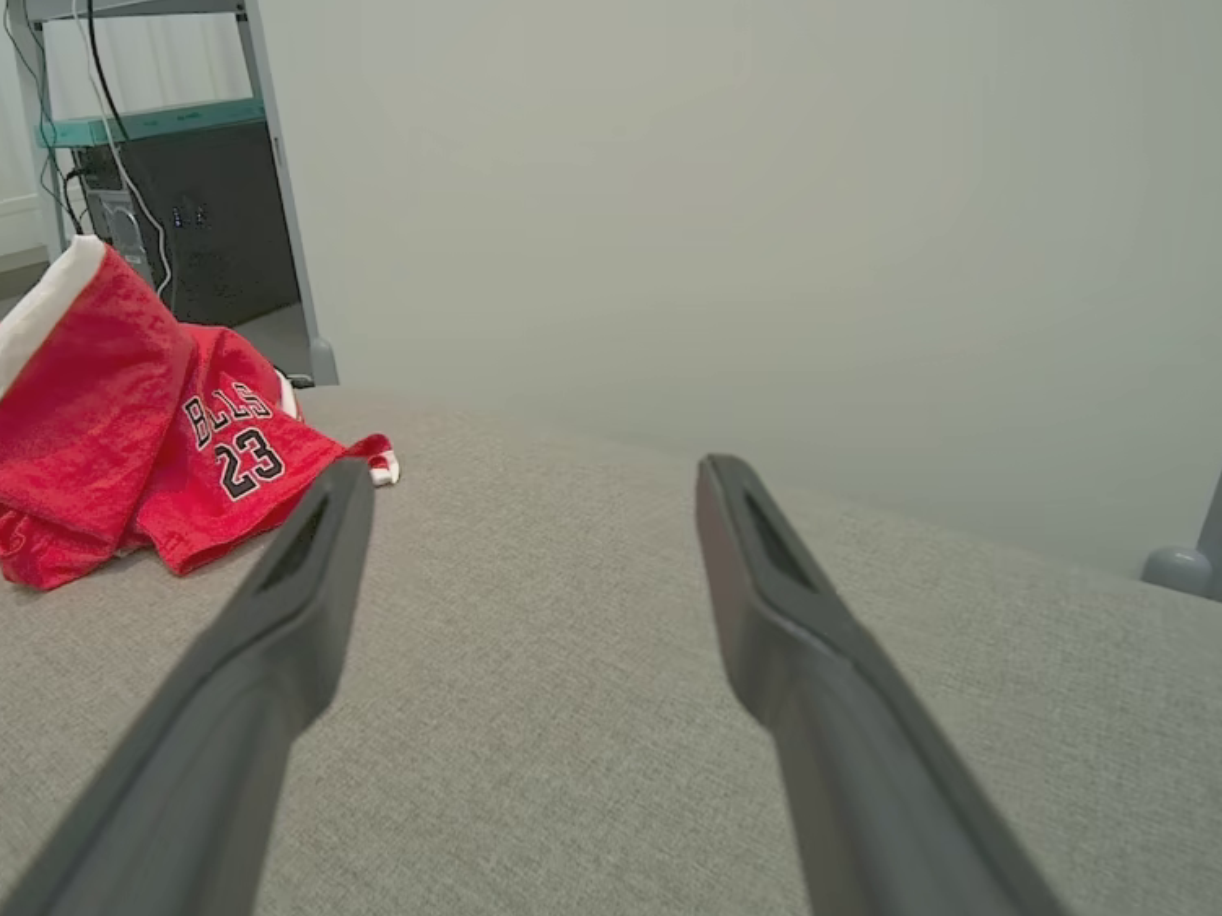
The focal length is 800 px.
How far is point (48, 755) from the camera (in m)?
0.29
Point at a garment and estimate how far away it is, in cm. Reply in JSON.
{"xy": [129, 441], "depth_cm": 39.6}
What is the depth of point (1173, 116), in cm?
48.4
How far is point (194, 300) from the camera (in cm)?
193.0
